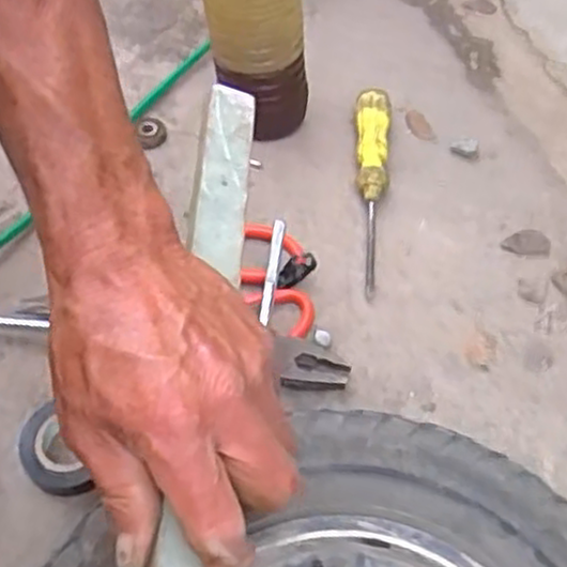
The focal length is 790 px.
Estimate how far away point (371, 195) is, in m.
0.613
